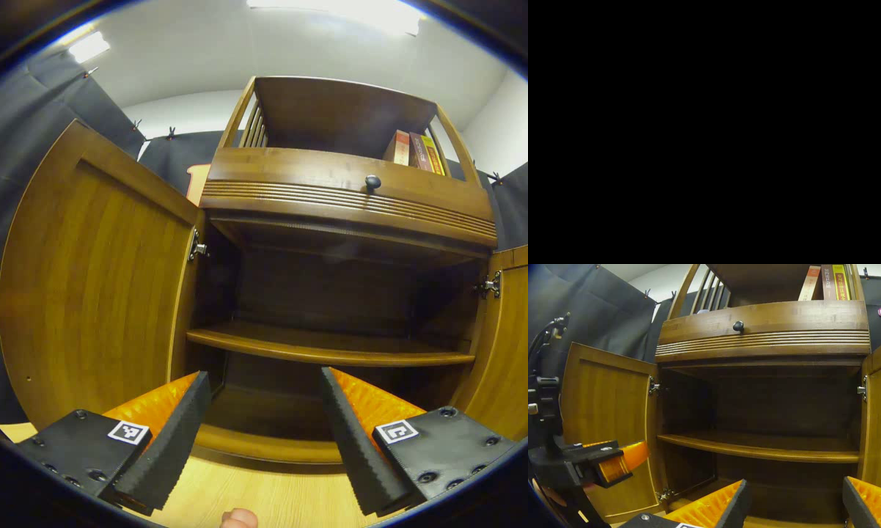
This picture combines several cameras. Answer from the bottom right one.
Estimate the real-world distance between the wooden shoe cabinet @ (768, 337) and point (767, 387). 413mm
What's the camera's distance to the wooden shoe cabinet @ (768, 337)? 409mm
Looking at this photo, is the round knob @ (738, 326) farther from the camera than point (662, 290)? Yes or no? no
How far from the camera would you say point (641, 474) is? 561mm
